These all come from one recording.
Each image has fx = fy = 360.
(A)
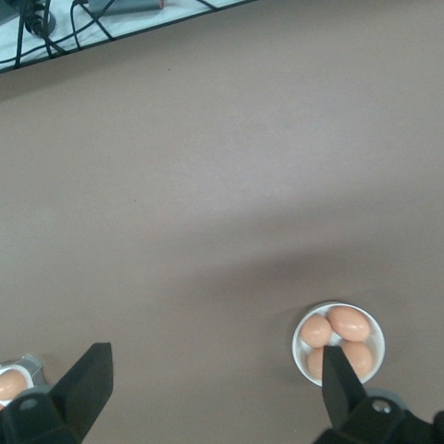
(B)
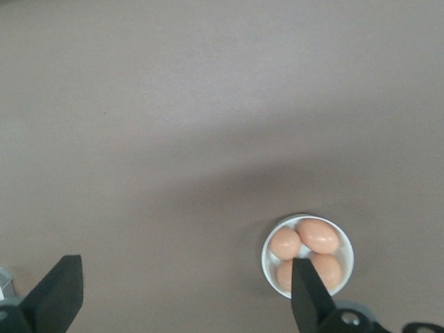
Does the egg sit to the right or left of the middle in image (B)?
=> Right.
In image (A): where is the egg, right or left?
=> Right.
